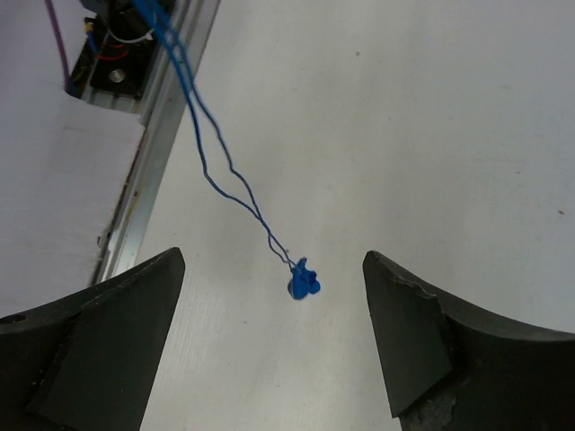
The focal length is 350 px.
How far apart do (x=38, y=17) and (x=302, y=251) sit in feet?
1.62

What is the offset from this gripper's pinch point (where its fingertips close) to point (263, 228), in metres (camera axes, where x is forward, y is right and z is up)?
(0.270, -0.022, 0.007)

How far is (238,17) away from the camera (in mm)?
492

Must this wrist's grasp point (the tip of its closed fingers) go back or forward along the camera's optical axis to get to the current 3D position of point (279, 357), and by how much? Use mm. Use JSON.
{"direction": "forward", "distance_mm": 235}

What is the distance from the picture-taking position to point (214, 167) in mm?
437

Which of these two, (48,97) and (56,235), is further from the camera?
(48,97)

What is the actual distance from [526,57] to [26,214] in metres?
0.69

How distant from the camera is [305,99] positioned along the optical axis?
46.2cm

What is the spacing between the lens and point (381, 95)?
46.6cm

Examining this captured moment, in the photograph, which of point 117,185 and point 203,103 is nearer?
point 117,185

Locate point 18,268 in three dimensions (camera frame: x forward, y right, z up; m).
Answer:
(0.401, -0.311, -0.055)

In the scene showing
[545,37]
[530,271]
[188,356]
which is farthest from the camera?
[545,37]

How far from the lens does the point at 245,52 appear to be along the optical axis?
0.48 metres

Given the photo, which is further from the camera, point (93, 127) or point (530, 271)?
point (93, 127)

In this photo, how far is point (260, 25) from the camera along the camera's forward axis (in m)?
0.49

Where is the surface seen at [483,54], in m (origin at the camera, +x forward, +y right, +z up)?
(0.484, 0.273, 0.232)

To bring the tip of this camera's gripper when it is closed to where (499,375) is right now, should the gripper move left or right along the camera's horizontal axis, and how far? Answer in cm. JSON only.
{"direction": "right", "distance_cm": 4.1}

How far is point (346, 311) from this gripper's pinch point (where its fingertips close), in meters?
0.27

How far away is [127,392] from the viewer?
100mm

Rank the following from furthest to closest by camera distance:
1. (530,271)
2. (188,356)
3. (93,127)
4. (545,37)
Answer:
1. (545,37)
2. (93,127)
3. (530,271)
4. (188,356)

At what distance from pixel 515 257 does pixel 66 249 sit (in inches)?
20.86

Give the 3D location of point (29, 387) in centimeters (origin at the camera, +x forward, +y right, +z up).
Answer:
(6.3, -4.7, -3.0)

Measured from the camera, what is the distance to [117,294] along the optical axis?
3.75 inches

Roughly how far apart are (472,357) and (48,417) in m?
0.09

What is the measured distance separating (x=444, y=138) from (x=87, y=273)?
1.526 ft

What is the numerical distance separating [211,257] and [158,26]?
1.101ft

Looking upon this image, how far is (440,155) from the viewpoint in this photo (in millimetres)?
445
